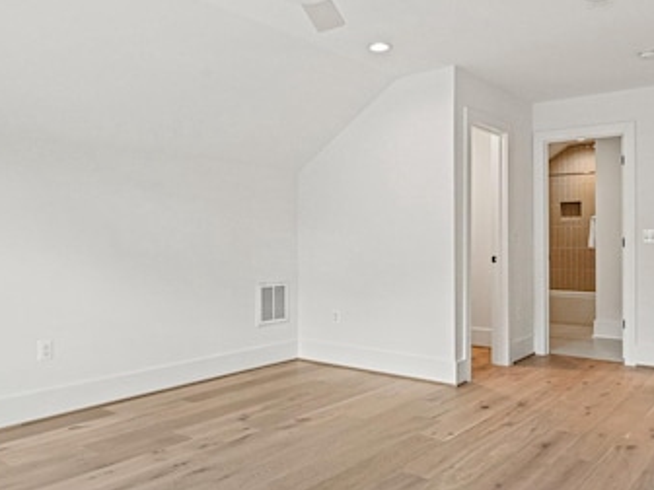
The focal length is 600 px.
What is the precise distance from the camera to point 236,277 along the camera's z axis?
5.06 metres

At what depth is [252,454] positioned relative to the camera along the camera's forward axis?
3132 millimetres

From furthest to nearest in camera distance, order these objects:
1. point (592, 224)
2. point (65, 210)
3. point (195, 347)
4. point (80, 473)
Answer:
point (592, 224) → point (195, 347) → point (65, 210) → point (80, 473)

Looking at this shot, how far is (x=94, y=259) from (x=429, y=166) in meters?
2.54

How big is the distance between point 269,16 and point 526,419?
2.88 m

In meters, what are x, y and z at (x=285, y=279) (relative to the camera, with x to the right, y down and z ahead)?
(-0.37, 0.31, 5.48)

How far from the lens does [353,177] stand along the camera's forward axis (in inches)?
204

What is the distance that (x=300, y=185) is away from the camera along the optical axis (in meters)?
5.58

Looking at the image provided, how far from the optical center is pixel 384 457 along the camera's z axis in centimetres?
304

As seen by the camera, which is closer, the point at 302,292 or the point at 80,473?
the point at 80,473

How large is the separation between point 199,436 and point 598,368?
3424mm

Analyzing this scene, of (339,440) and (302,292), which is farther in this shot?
(302,292)

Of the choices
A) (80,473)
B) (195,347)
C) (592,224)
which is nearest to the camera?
(80,473)

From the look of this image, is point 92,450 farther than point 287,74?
No

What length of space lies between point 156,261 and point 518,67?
307 centimetres

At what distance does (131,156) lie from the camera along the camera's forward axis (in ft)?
14.2

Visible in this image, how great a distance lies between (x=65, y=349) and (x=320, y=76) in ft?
8.50

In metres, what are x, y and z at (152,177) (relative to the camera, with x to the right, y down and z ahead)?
(-1.28, -0.49, 4.47)

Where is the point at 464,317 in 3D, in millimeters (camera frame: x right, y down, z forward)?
(1067, 567, 4587)

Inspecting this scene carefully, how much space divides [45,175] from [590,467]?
11.7 ft

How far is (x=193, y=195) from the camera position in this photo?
4741 millimetres

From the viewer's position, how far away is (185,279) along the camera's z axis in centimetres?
468

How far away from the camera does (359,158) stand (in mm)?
5152
